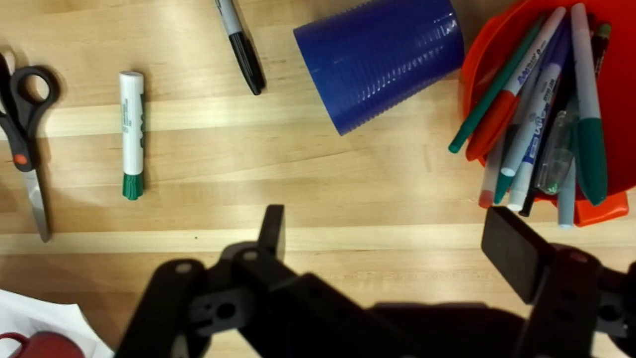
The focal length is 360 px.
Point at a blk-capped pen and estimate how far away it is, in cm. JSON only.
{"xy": [241, 49], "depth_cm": 28.8}
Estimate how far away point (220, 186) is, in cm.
34.7
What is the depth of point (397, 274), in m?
0.365
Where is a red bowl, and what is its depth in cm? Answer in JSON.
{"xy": [616, 124], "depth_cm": 25.6}
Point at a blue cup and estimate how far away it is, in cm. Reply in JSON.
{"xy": [381, 60], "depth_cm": 22.7}
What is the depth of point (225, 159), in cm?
33.7
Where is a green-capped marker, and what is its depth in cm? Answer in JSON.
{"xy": [131, 132], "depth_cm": 31.8}
